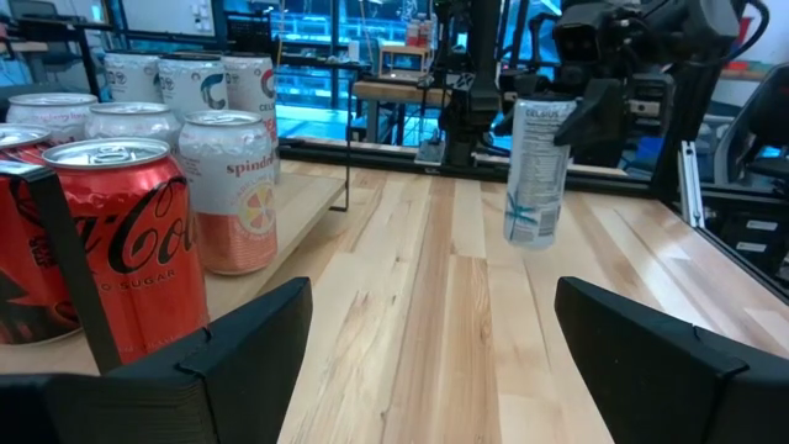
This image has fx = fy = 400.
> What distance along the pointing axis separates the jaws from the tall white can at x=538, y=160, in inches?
approx. 11.1 in
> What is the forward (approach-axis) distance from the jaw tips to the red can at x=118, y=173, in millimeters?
approx. 93 mm
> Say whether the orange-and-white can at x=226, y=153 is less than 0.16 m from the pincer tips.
no
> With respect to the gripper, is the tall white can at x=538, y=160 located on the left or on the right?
right
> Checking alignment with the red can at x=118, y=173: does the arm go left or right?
left
